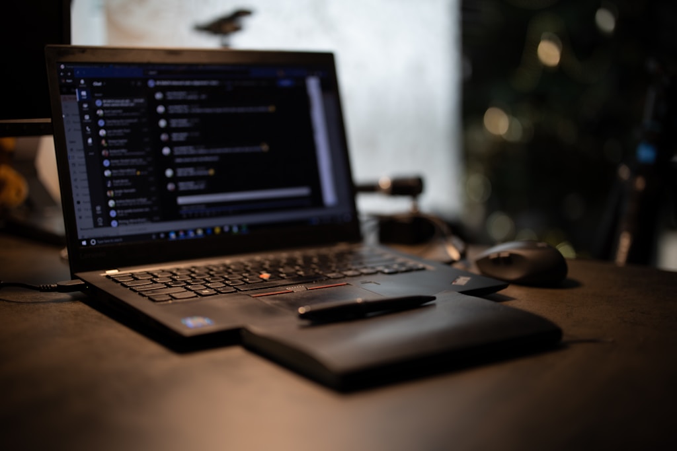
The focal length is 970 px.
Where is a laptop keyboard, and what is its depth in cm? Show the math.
Location: (262, 272)
Edges: (114, 280), (425, 266)
Span in pixels = sqrt((425 - 114)^2 + (280 - 266)^2) = 311 px
Real span ≈ 27.4 cm
Distance = focal length * real span / span in pixels = 970 * 27.4 / 311 = 85.5 cm
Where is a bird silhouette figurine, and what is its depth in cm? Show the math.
Location: (225, 26)
Edges: (199, 30), (251, 13)
Span in pixels = sqrt((251 - 199)^2 + (30 - 13)^2) = 55 px
Real span ≈ 6.6 cm
Distance = focal length * real span / span in pixels = 970 * 6.6 / 55 = 116.4 cm
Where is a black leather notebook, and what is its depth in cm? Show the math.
Location: (404, 340)
Edges: (244, 345), (558, 329)
Span in pixels = sqrt((558 - 244)^2 + (345 - 329)^2) = 314 px
Real span ≈ 22.1 cm
Distance = focal length * real span / span in pixels = 970 * 22.1 / 314 = 68.3 cm
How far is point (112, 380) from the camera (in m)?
0.661
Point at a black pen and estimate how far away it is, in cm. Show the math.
Location: (358, 308)
Edges: (299, 314), (434, 300)
Span in pixels = sqrt((434 - 299)^2 + (314 - 300)^2) = 136 px
Real span ≈ 10.1 cm
Distance = focal length * real span / span in pixels = 970 * 10.1 / 136 = 72.0 cm
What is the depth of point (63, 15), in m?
0.950
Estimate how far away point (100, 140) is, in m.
0.869
